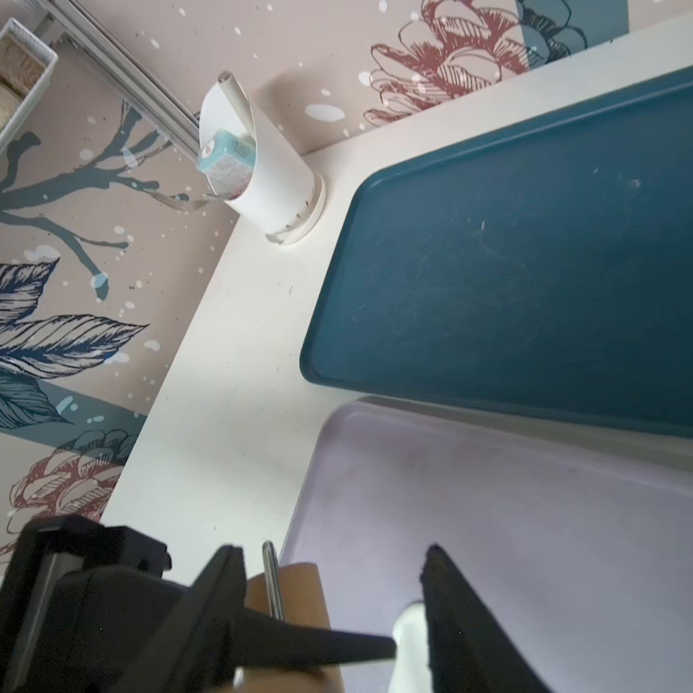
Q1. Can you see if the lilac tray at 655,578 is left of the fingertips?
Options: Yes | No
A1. No

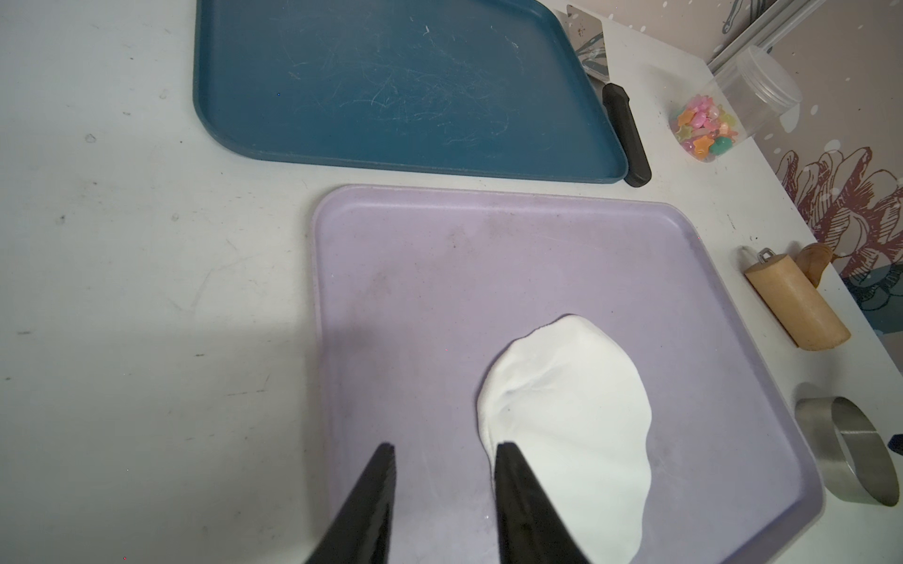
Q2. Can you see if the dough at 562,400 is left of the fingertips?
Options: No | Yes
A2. No

